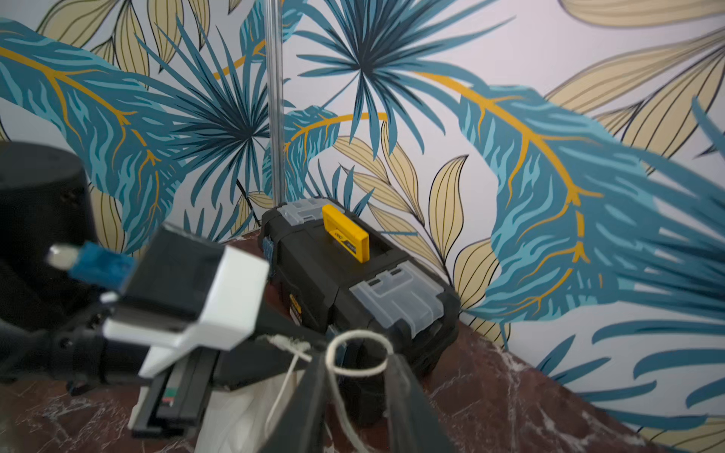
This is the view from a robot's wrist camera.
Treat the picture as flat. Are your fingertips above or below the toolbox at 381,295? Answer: below
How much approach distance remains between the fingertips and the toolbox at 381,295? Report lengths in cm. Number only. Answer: 22.7
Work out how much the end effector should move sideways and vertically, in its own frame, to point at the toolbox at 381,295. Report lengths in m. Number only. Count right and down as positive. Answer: [0.034, 0.167]
